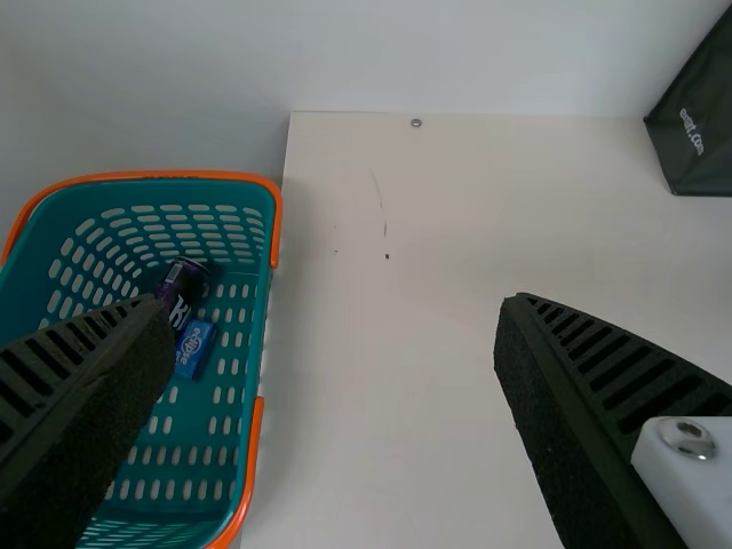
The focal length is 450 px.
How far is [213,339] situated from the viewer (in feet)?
1.935

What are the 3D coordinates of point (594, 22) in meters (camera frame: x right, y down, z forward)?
(0.250, -0.269, 0.485)

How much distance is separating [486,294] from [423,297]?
0.068 meters

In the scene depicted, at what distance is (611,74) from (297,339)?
0.490 meters

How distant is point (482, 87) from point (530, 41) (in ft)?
0.249

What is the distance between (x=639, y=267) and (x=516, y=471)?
270mm

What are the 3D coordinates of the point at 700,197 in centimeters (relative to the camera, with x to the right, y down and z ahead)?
(41.0, -8.6, 54.2)

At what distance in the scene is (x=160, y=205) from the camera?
20.96 inches

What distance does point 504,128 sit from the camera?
0.589 meters

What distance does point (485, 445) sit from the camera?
1.349ft

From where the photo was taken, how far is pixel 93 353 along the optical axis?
0.290 ft

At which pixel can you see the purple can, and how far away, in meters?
[181, 288], 0.576 meters

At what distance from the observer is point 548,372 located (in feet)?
0.284

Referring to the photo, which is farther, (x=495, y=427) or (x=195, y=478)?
(x=195, y=478)

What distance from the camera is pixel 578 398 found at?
0.079m

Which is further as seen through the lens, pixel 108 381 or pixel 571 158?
pixel 571 158

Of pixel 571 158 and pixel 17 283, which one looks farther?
pixel 571 158

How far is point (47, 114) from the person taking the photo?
57.9cm
